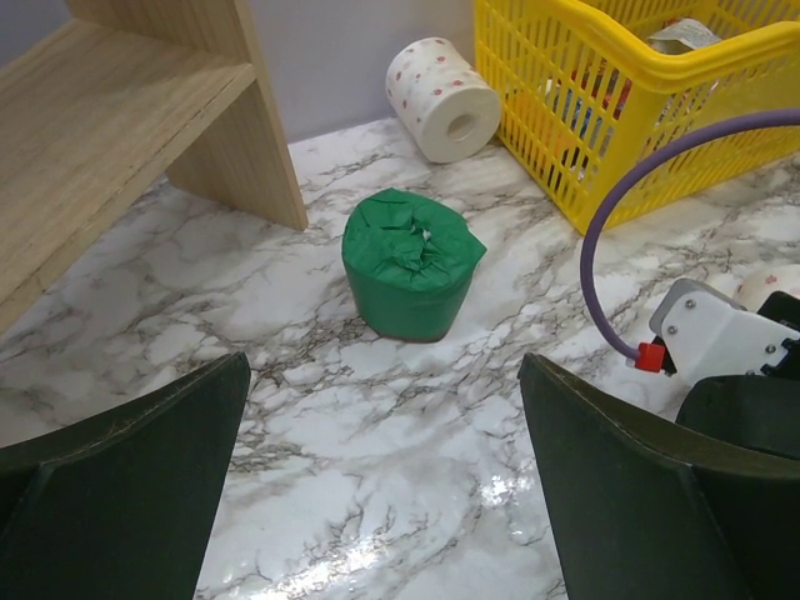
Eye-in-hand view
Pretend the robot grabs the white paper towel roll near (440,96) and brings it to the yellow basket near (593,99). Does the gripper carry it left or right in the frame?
Right.
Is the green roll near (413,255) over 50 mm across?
Yes.
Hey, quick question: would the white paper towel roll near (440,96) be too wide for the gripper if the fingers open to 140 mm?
No.
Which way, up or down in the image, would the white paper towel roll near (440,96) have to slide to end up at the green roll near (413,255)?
Down.
